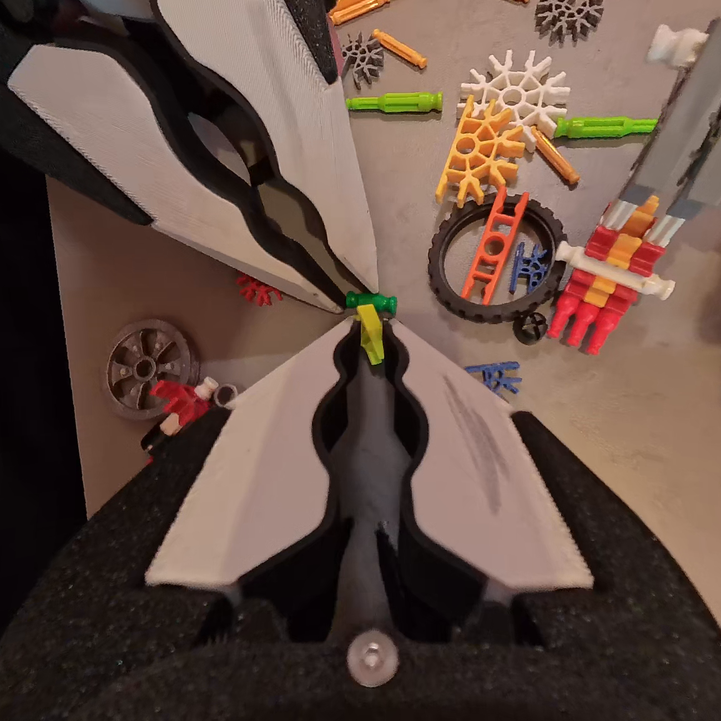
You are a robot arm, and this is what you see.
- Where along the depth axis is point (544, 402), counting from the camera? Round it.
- 14cm.
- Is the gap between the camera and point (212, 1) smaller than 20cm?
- Yes.
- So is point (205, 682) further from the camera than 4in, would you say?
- No.
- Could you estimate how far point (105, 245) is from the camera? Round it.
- 19cm.
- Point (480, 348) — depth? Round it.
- 15cm.
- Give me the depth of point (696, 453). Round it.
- 13cm.
